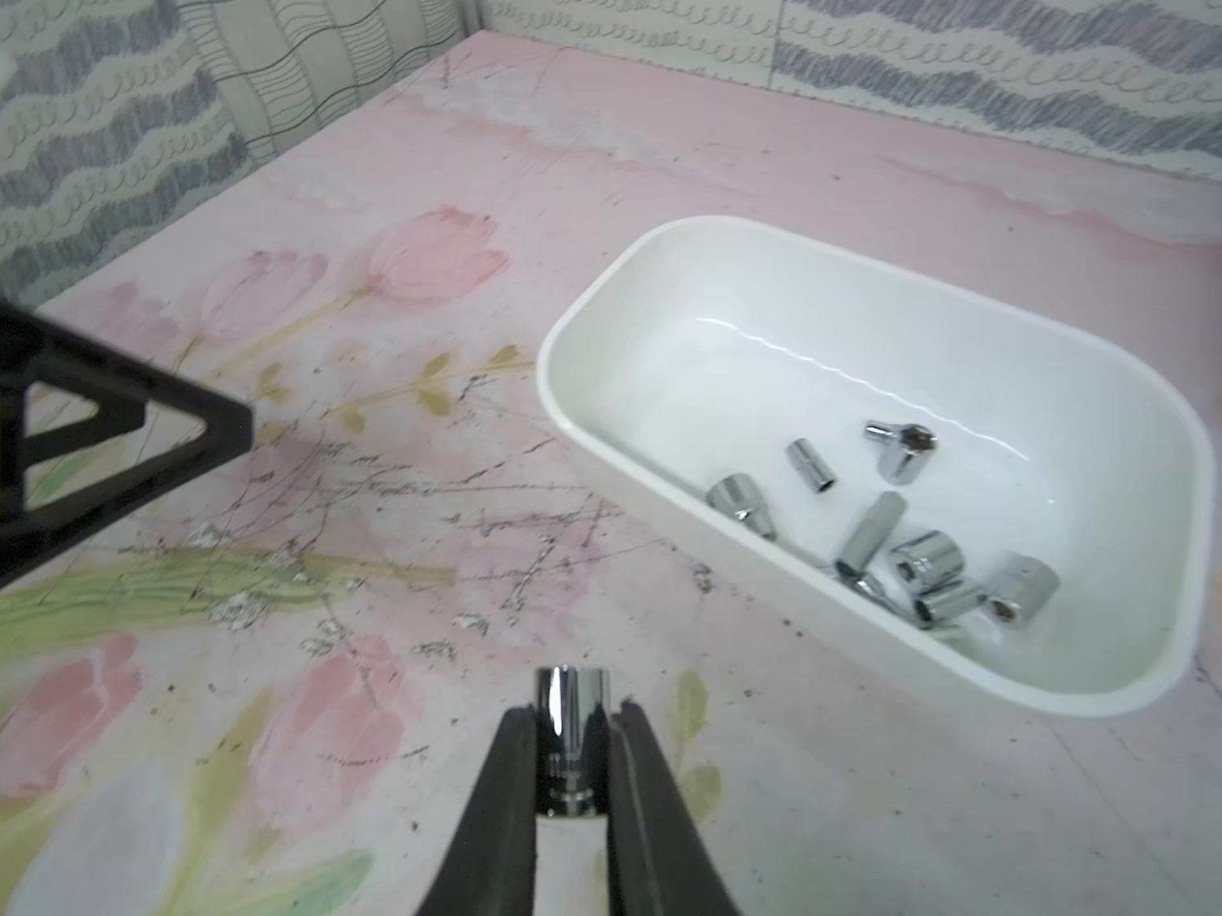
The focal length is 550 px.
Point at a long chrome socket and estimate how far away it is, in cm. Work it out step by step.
Position in the image: (1025, 581)
Edges: (994, 616), (1044, 563)
Apparent size = √((1044 - 994)² + (616 - 563)²) = 73 px
Actual size ≈ 3.3 cm
Depth = focal length · actual size / apparent size = 550 · 3.3 / 73 = 24.9 cm
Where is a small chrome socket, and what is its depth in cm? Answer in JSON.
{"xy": [907, 442], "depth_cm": 27.0}
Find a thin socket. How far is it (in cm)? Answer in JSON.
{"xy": [809, 465], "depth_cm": 28.2}
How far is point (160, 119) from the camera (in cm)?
48.8
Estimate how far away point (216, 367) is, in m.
0.38
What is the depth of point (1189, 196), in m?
0.38
